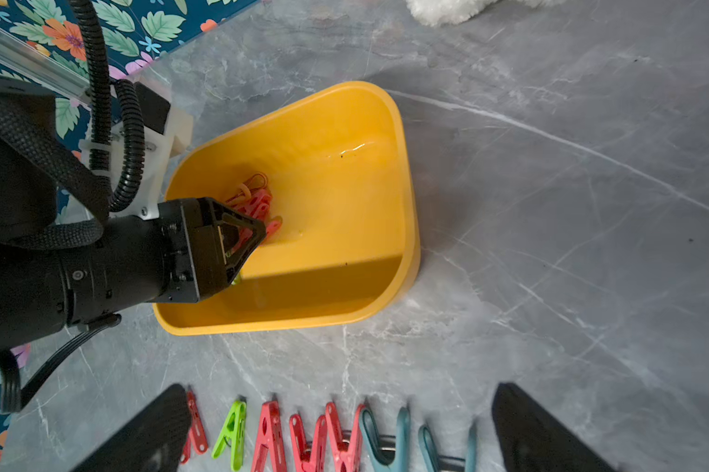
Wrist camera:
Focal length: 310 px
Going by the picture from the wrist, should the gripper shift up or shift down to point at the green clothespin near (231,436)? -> down
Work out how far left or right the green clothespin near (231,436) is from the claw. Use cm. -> left 9.0
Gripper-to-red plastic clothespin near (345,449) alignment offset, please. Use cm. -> right 0.9, then down 15.2
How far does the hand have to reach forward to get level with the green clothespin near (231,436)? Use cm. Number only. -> 10.4
